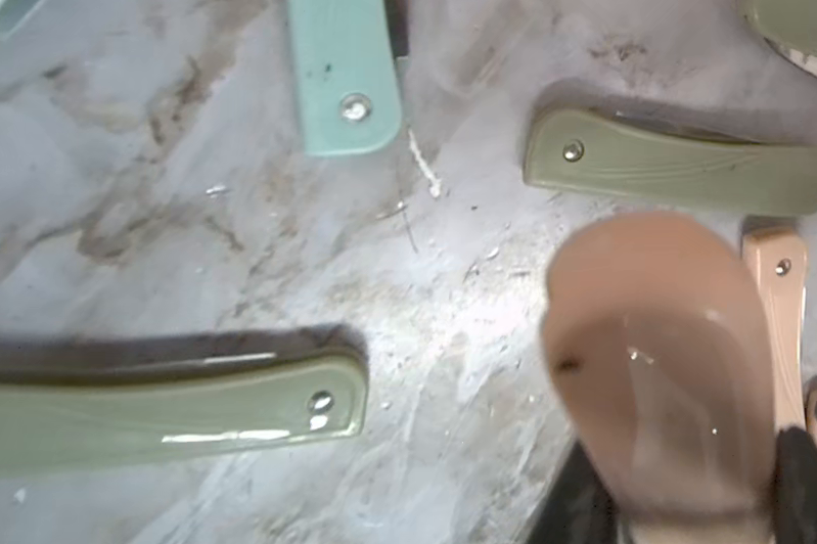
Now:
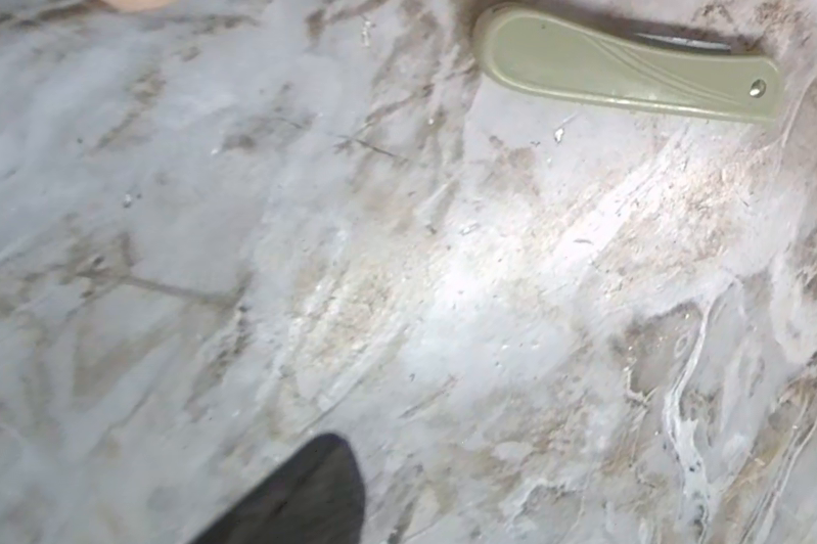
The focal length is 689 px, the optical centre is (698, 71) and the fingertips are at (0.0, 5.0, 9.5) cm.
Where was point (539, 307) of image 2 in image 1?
out of view
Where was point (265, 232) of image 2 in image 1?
out of view
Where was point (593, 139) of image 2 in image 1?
[83, 490]
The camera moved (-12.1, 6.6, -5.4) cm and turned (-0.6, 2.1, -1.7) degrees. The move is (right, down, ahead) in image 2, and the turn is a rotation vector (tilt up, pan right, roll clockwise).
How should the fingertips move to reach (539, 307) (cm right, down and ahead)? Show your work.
Match in image 1: out of view, so can't triangulate
Estimated depth ≈ 21.8 cm
Right of the camera ≈ -5.0 cm
Down from the camera ≈ 7.0 cm
From the fingertips = (right, down, depth) - fingertips = (-5.0, 7.0, 21.8) - (0.0, 5.0, 9.5) = (-5.0, 2.0, 12.3) cm
If I closed now, would that point be between the fingertips? no
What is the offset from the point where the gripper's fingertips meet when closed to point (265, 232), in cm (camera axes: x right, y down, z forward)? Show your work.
Match in image 1: out of view, so can't triangulate
Estimated depth ≈ 17.7 cm
Right of the camera ≈ -11.1 cm
Down from the camera ≈ 3.9 cm
From the fingertips = (right, down, depth) - fingertips = (-11.1, 3.9, 17.7) - (0.0, 5.0, 9.5) = (-11.1, -1.1, 8.2) cm
If I closed now, would that point be between the fingertips? no
